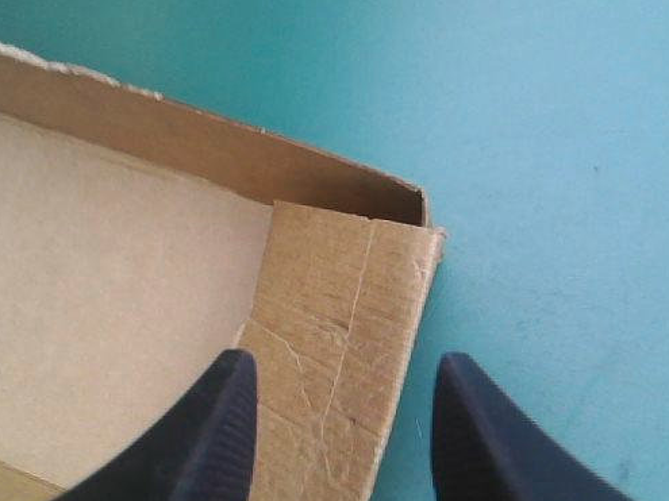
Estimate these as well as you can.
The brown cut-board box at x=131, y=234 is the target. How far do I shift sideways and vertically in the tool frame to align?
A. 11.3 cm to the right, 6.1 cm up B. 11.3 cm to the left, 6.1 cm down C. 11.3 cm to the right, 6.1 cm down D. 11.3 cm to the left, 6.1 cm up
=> B. 11.3 cm to the left, 6.1 cm down
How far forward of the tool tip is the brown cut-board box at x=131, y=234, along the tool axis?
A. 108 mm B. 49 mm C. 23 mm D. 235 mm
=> D. 235 mm
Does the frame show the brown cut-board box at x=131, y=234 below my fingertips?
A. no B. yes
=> A. no
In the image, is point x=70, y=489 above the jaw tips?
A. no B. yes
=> A. no
